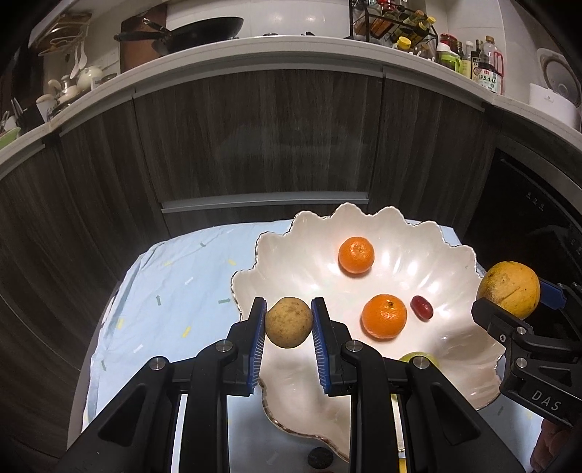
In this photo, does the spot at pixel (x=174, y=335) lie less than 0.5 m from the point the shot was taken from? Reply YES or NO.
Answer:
YES
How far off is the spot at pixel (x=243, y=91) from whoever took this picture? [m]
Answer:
about 0.39 m
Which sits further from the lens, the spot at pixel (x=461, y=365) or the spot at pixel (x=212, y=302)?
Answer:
the spot at pixel (x=212, y=302)
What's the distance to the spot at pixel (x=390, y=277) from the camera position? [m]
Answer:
about 0.27 m
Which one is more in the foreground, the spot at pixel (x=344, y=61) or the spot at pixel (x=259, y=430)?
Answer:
the spot at pixel (x=259, y=430)
